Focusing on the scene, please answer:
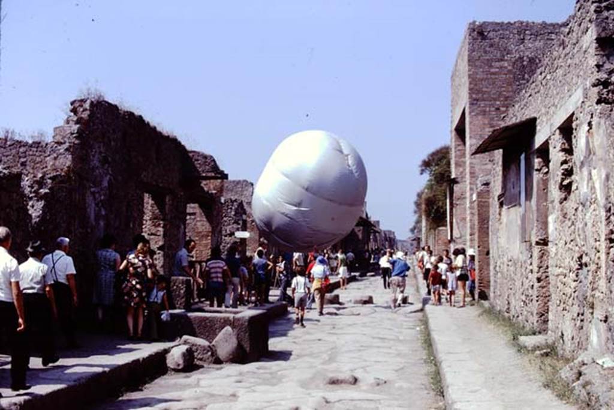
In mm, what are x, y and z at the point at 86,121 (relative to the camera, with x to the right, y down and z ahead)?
(-2813, -1064, 9711)

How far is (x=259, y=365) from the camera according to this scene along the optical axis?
794cm

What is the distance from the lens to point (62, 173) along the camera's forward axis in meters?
9.10

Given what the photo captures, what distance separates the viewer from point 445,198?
28.6 m

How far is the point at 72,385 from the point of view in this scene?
5582 mm

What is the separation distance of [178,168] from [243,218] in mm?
9237

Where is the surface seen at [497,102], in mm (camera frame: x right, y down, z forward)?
(4735, -2527, 18859)

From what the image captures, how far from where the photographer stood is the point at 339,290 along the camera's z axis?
22344 millimetres

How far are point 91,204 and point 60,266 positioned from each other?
251 cm

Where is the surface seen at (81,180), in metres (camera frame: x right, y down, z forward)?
(-2.83, -0.31, 9.55)

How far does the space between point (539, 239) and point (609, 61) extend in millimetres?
3189

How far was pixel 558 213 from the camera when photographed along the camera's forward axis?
320 inches

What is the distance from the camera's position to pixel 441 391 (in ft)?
22.1

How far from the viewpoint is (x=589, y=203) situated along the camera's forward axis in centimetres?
677

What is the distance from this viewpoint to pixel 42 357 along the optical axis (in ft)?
21.3

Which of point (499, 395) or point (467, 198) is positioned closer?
point (499, 395)

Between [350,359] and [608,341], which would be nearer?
[608,341]

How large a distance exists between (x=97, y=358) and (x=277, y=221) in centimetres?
1051

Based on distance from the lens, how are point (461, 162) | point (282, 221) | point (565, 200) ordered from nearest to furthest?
point (565, 200), point (282, 221), point (461, 162)

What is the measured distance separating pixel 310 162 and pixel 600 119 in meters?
10.8

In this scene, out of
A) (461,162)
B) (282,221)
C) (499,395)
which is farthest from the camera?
(461,162)

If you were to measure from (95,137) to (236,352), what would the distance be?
12.4 feet
